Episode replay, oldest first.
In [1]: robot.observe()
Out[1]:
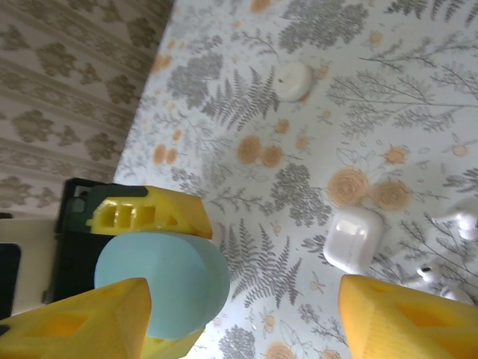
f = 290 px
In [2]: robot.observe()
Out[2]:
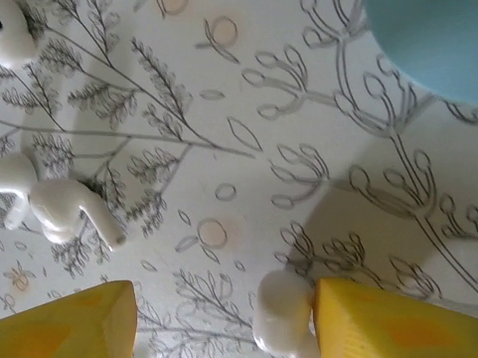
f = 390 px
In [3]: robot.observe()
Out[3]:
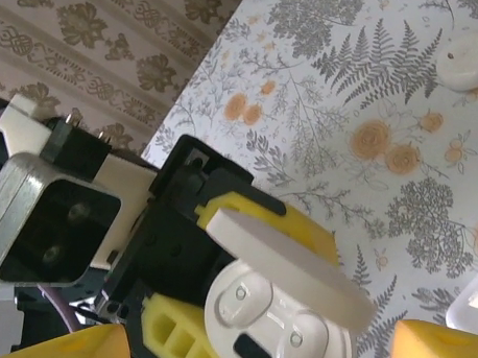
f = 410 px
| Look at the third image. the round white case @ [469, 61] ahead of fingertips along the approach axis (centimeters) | 26.5 |
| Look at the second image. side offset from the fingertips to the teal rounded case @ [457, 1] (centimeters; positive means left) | -3.2 |
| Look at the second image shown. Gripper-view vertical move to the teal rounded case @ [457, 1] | up |
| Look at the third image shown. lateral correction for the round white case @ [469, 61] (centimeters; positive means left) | -17.2 |
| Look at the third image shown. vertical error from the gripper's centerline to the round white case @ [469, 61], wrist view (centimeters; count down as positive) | -2.6 |
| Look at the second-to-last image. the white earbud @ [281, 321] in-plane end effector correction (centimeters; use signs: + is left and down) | [-1.4, +0.5] |
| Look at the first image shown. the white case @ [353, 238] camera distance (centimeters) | 25.9 |
